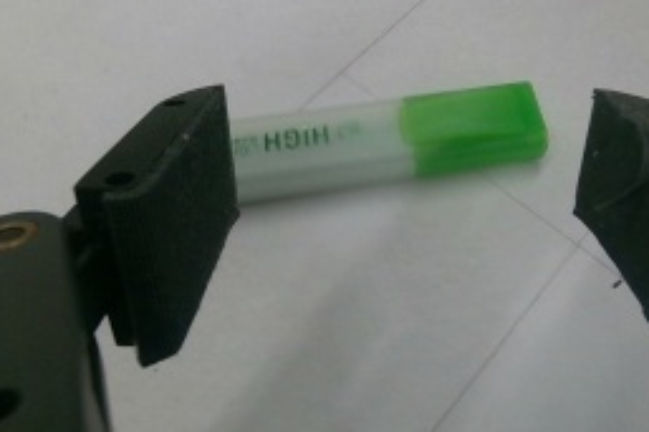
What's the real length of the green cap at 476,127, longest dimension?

Approx. 40mm.

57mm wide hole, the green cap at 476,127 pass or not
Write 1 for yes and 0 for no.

1

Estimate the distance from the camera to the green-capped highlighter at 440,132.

Approx. 158mm.

